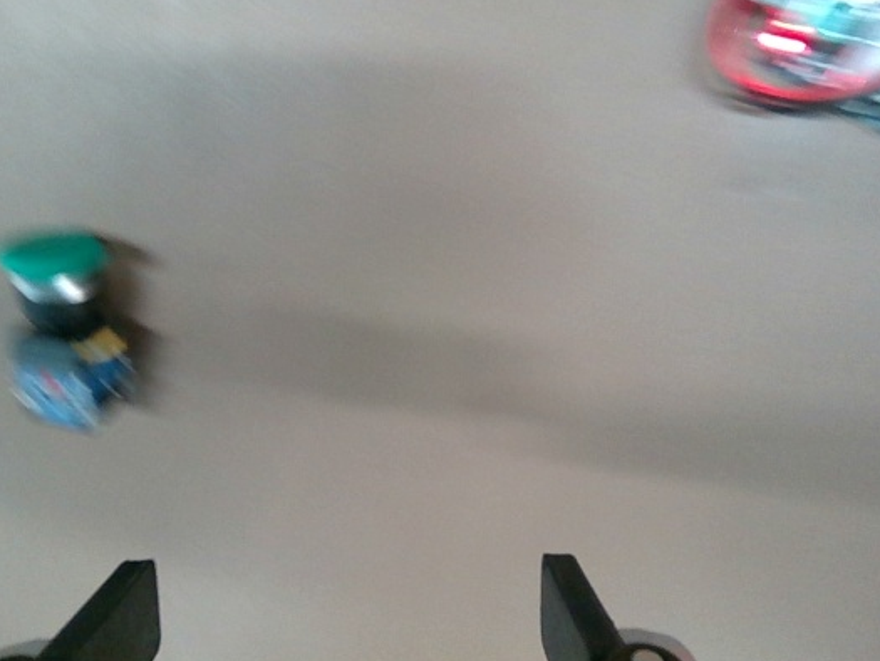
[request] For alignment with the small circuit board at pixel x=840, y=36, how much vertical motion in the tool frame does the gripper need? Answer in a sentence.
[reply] The up/down move of the end effector in its own frame that lines it up with the small circuit board at pixel x=840, y=36 is 5.6 in up.
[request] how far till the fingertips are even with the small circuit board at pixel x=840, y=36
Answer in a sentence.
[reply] In the gripper's forward direction, the gap from the tips to the small circuit board at pixel x=840, y=36 measures 1.1 in.
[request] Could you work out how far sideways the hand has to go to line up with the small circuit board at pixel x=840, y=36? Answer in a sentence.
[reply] The off-center distance of the small circuit board at pixel x=840, y=36 from the gripper centerline is 5.3 in to the right.
